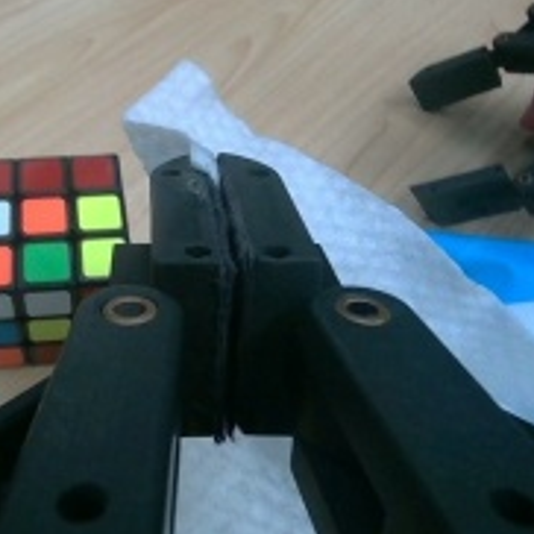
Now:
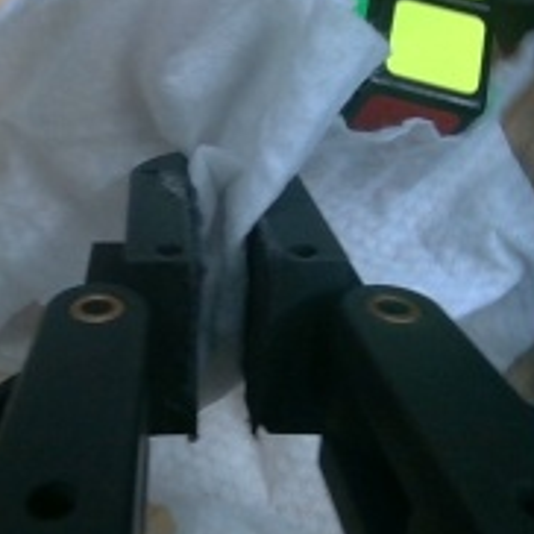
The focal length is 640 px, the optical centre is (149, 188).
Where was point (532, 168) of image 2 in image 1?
hidden
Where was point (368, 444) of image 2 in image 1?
on the gripper
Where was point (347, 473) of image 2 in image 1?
on the gripper
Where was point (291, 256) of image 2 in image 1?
on the gripper
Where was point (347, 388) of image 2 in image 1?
on the gripper
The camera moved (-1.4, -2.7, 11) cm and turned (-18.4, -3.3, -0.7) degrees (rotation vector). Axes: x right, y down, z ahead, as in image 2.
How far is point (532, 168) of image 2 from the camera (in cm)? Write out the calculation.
Match in image 1: hidden, so can't triangulate
Estimated depth ≈ 15.3 cm
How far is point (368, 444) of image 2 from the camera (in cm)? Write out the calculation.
Match in image 1: it moves with the camera, so can't triangulate
Estimated depth ≈ 6.3 cm
